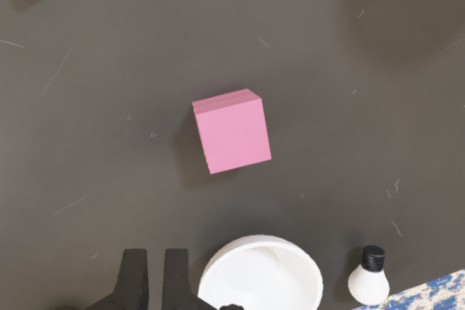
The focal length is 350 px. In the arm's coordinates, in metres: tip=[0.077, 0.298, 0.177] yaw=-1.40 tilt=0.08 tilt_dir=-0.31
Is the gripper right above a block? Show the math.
Block: pixel (232, 130)
Going straight down, the gripper lands at: (161, 182)
Offset right in the image ≈ 0.039 m
Offset up in the image ≈ 0.044 m
Image right, in the arm's axes = (cos(yaw), sin(yaw)) = (cos(-1.40), sin(-1.40)) = (0.170, -0.985)
Image up, in the arm's axes = (-sin(yaw), cos(yaw)) = (0.985, 0.170)
Move = offset right × image right + offset up × image up = 0.039 × (0.170, -0.985) + 0.044 × (0.985, 0.170) = (0.050, -0.031) m
New position = tip + move = (0.077, 0.298) + (0.050, -0.031) = (0.127, 0.267) m
Length of the move = √(0.050² + (-0.031)²) = 0.059 m
Lined up (within 0.02 m)? 0.059 ≥ 0.02, so no
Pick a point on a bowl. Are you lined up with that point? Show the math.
Bowl: pixel (263, 280)
Going straight down, the gripper lands at: (161, 182)
Offset right in the image ≈ 0.074 m
Offset up in the image ≈ -0.079 m
Image right, in the arm's axes = (cos(yaw), sin(yaw)) = (cos(-1.40), sin(-1.40)) = (0.170, -0.985)
Image up, in the arm's axes = (-sin(yaw), cos(yaw)) = (0.985, 0.170)
Move = offset right × image right + offset up × image up = 0.074 × (0.170, -0.985) + (-0.079) × (0.985, 0.170) = (-0.065, -0.086) m
New position = tip + move = (0.077, 0.298) + (-0.065, -0.086) = (0.012, 0.212) m
Length of the move = √((-0.065)² + (-0.086)²) = 0.108 m
Lined up (within 0.02 m)? 0.108 ≥ 0.02, so no
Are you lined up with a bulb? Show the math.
Bulb: pixel (370, 278)
Going straight down, the gripper lands at: (161, 182)
Offset right in the image ≈ 0.144 m
Offset up in the image ≈ -0.065 m
Image right, in the arm's axes = (cos(yaw), sin(yaw)) = (cos(-1.40), sin(-1.40)) = (0.170, -0.985)
Image up, in the arm's axes = (-sin(yaw), cos(yaw)) = (0.985, 0.170)
Move = offset right × image right + offset up × image up = 0.144 × (0.170, -0.985) + (-0.065) × (0.985, 0.170) = (-0.040, -0.153) m
New position = tip + move = (0.077, 0.298) + (-0.040, -0.153) = (0.037, 0.145) m
Length of the move = √((-0.040)² + (-0.153)²) = 0.158 m
Lined up (within 0.02 m)? 0.158 ≥ 0.02, so no
